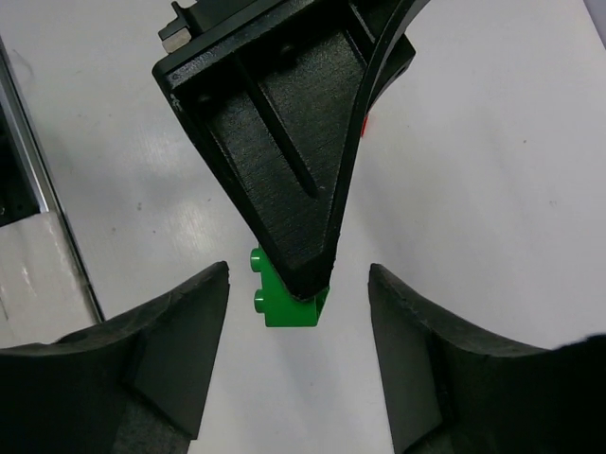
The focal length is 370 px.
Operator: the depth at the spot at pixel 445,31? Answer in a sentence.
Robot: The distance between the lens and the spot at pixel 445,31 is 462 millimeters.
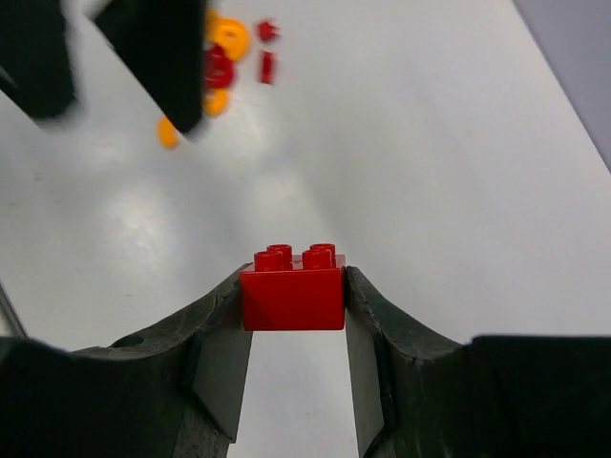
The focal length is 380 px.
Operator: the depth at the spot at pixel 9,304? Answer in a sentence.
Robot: The distance between the lens and the spot at pixel 9,304 is 395 millimeters.
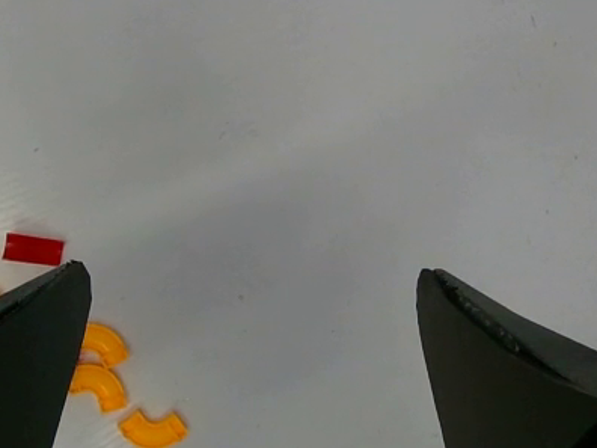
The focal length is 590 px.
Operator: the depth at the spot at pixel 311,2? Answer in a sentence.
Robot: The distance between the lens and the spot at pixel 311,2 is 425 millimeters.
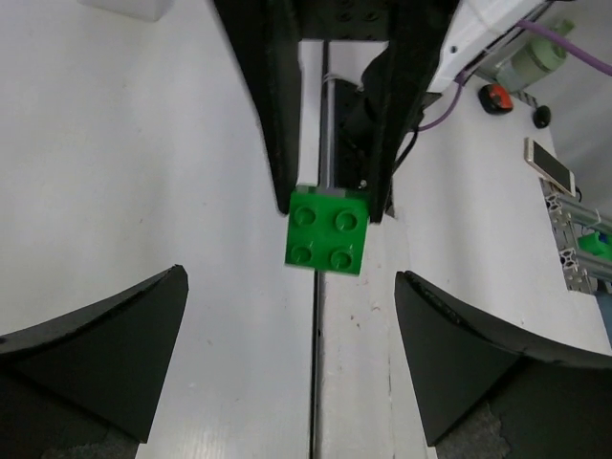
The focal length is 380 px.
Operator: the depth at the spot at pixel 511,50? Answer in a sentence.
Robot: The distance between the lens and the spot at pixel 511,50 is 799 millimeters.
